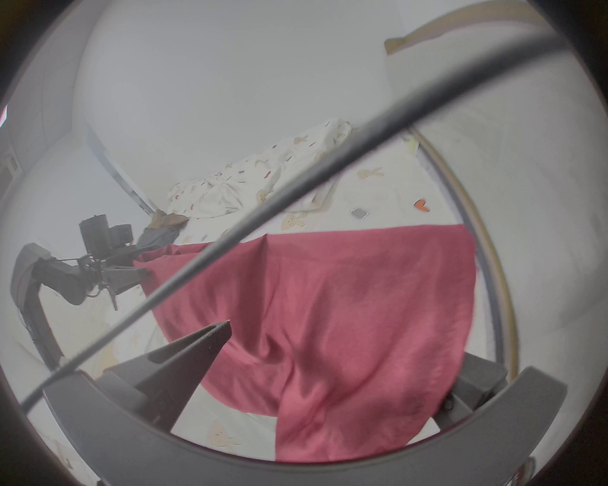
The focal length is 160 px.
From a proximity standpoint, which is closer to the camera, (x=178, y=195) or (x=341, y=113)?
(x=341, y=113)

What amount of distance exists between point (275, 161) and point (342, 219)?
53.0cm

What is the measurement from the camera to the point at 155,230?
73.0cm

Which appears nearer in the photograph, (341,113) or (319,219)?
(319,219)

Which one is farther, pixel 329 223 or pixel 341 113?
pixel 341 113

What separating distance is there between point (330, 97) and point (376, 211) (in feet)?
2.462

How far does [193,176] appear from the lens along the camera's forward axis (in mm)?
1270

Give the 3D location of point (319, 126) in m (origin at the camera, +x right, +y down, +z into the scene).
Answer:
(0.087, -0.623, 0.744)

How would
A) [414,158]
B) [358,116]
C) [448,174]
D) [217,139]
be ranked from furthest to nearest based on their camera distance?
[217,139]
[358,116]
[414,158]
[448,174]

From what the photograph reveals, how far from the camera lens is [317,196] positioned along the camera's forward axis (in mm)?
416

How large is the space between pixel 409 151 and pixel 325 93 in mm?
554

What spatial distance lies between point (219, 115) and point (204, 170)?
20.34 inches

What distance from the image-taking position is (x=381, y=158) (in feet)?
1.570

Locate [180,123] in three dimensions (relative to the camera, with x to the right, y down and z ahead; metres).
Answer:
(-0.919, -0.907, 0.871)

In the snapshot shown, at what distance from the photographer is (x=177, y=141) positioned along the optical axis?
100.3 cm

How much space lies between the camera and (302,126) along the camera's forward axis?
0.807 metres

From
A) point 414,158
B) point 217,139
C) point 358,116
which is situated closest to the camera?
point 414,158

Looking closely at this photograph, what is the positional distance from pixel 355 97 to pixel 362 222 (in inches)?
30.25

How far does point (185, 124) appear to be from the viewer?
2.875 feet

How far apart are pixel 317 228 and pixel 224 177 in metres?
0.884

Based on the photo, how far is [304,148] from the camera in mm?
680

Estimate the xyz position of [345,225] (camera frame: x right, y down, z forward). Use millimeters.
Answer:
(95, -45, 363)

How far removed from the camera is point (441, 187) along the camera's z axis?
1.024 ft
